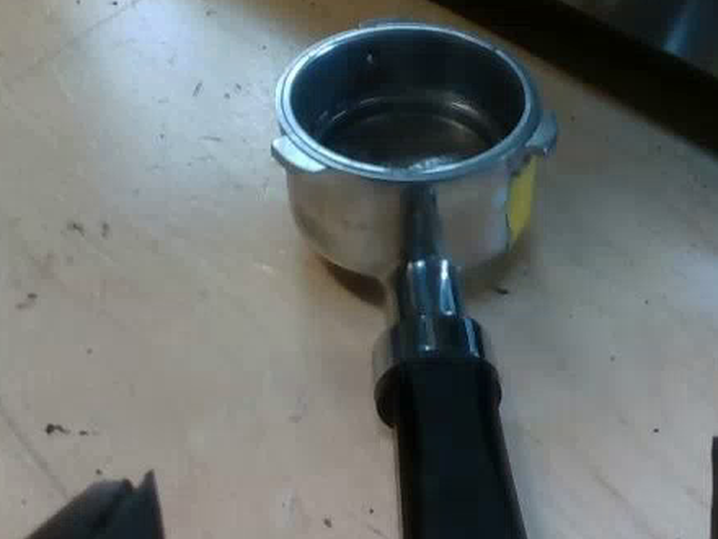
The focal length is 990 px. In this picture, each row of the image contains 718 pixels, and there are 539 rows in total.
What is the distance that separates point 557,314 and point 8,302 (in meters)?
0.128

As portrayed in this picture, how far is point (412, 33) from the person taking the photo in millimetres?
242

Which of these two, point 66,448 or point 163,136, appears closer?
point 66,448

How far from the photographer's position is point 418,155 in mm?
251

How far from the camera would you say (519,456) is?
0.691 feet

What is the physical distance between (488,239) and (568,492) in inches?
2.30

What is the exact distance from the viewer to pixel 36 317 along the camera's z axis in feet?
0.764

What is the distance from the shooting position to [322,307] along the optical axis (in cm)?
23.6

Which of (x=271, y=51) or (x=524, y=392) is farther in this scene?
(x=271, y=51)

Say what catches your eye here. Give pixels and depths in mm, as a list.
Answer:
- handle [457,521]: 172 mm
- basket [403,110]: 252 mm

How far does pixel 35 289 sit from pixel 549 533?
130mm

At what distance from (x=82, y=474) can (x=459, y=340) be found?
8.2 cm

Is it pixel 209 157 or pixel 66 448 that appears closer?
pixel 66 448

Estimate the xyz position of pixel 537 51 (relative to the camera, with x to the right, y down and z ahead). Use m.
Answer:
(0.054, -0.065, 0.301)

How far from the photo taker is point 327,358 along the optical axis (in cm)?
22.7

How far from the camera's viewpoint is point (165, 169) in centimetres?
26.5

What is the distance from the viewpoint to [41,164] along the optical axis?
0.265 metres

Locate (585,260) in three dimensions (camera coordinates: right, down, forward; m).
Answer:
(0.057, -0.002, 0.247)
